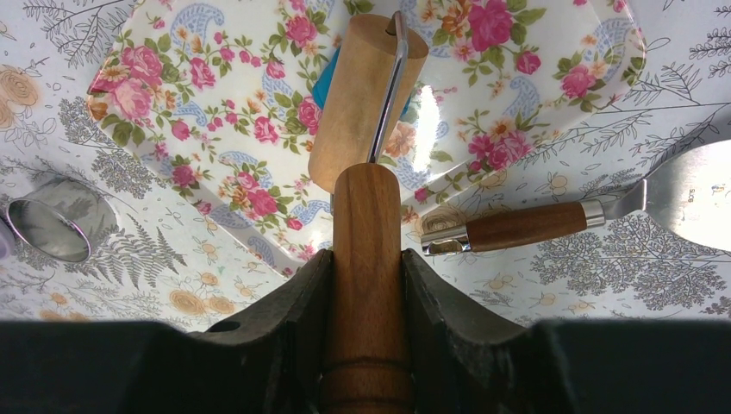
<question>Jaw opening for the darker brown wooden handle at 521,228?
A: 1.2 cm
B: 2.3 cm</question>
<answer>B</answer>
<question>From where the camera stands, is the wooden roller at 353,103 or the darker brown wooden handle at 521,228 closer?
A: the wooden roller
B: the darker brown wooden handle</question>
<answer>A</answer>
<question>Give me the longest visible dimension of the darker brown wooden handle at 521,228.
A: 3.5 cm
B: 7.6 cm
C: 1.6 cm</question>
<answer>B</answer>
